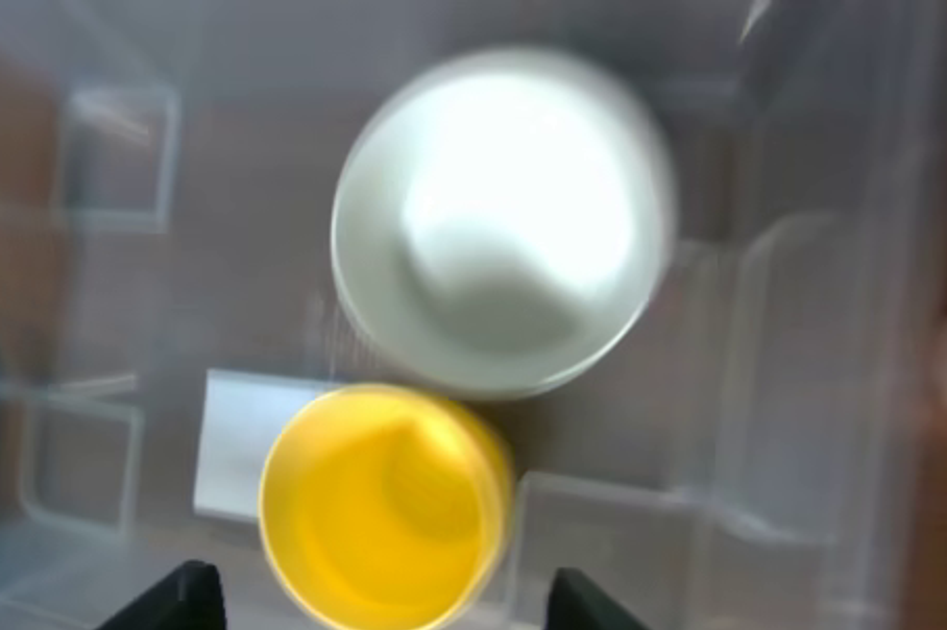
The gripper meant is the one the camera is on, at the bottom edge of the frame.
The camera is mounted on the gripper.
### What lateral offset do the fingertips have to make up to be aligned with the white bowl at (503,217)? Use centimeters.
Right 4.8 centimeters.

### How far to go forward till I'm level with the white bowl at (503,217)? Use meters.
0.188 meters.

